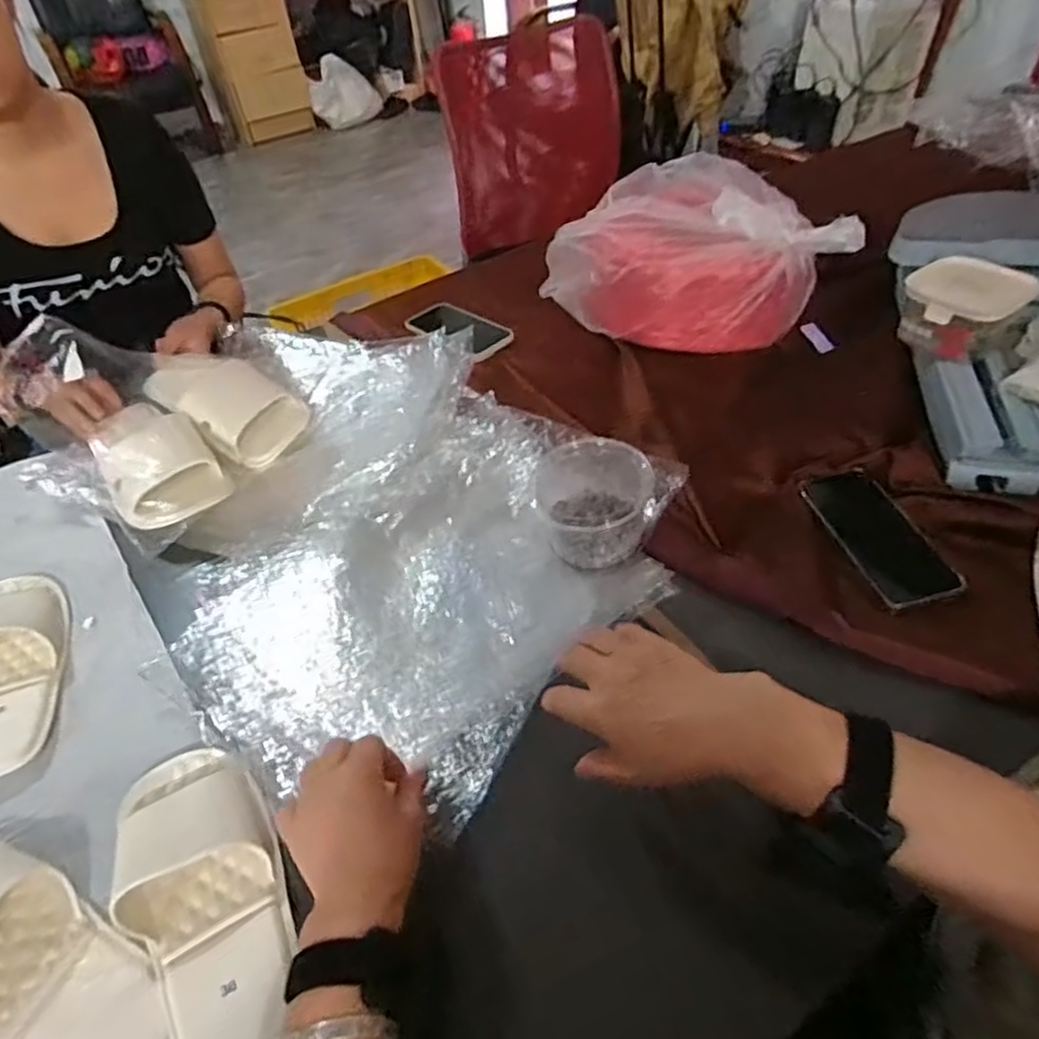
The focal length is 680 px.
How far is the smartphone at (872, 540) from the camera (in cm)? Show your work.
Opposite edges: (821, 476), (934, 602)
Physical span parallel to the image plane ≈ 16.1 cm
Span in pixels = √((934 - 821)² + (602 - 476)²) = 169 px
Depth = focal length × physical span / span in pixels = 680 × 16.1 / 169 = 64.8 cm
